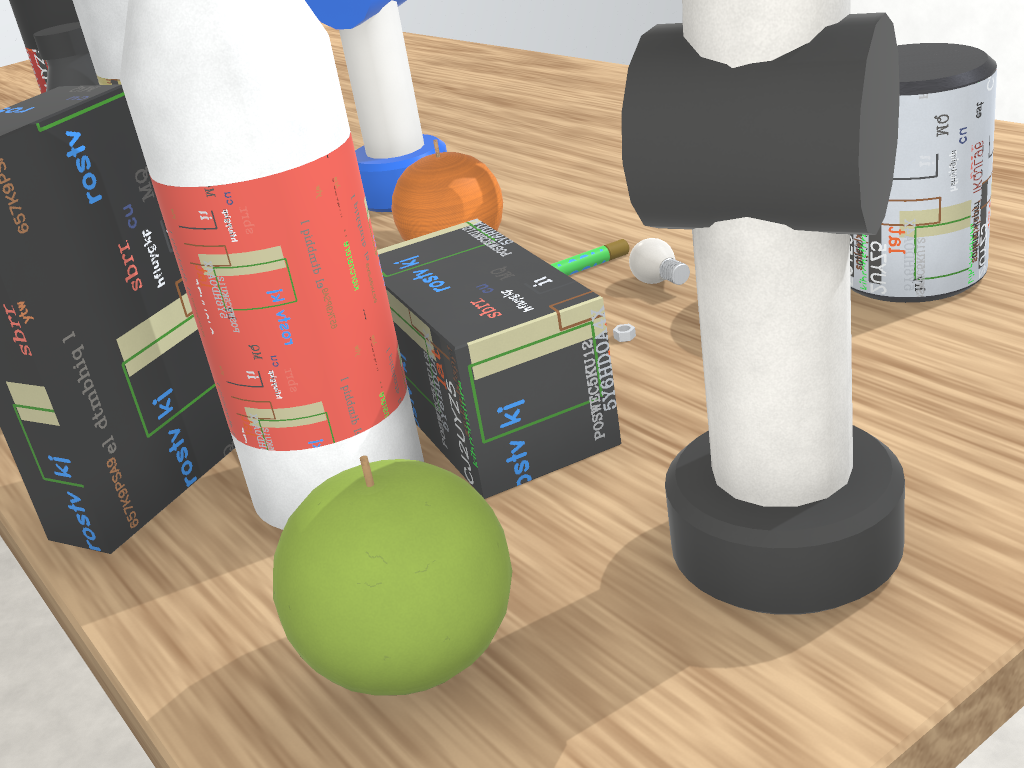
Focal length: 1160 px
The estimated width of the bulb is 1.1 inches.
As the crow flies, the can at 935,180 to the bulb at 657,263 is 5.8 inches.
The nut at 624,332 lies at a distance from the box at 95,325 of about 9.9 inches.
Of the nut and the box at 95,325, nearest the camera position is the box.
